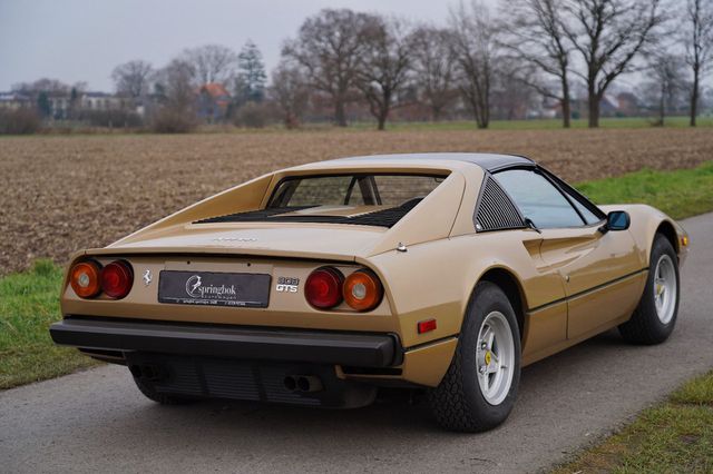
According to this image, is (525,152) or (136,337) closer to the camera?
(136,337)

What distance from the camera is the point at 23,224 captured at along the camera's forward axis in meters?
15.2

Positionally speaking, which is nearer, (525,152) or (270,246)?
(270,246)

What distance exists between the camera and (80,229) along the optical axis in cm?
1439

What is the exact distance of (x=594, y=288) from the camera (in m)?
5.46

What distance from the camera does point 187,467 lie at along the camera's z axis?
404cm

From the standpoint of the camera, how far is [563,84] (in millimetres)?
78500

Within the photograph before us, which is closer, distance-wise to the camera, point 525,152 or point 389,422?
point 389,422

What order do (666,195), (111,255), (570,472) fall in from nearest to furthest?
(570,472) → (111,255) → (666,195)

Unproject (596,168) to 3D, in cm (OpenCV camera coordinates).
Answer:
(629, -179, 2672)

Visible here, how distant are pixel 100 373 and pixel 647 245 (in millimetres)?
3335

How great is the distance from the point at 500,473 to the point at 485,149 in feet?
131

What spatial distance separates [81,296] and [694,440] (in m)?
2.69

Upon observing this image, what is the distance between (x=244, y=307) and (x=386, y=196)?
158 cm

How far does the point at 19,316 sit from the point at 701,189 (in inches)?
532

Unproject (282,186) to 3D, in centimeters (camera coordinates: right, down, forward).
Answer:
(-42, -28, 573)

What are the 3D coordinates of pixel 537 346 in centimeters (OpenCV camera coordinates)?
(88, 53, 497)

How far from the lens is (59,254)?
11.9m

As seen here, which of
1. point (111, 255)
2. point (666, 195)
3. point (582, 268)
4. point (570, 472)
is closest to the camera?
point (570, 472)

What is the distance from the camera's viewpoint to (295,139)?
59750 mm

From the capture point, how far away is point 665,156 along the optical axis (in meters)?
31.8

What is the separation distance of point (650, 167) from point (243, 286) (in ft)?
79.2

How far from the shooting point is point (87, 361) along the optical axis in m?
6.18
